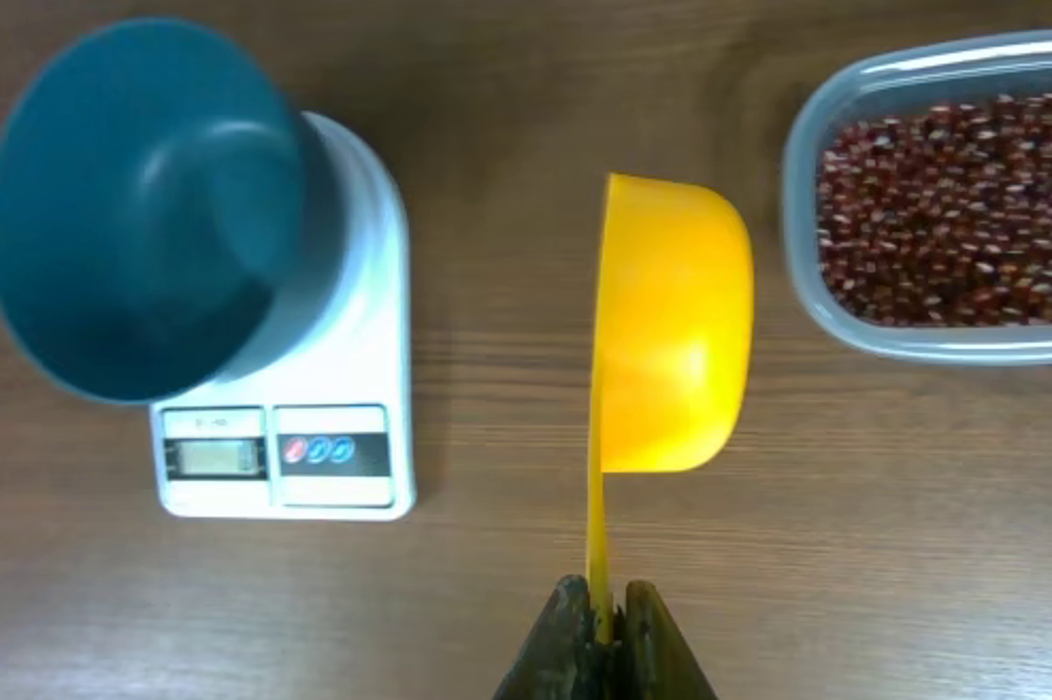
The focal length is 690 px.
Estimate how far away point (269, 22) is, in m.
0.410
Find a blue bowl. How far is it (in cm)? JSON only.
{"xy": [160, 220], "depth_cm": 36.8}
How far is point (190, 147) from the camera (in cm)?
36.1
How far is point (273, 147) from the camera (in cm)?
35.4
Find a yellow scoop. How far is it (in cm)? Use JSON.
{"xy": [676, 273], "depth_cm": 12.6}
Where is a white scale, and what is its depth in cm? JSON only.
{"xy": [277, 439], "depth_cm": 37.3}
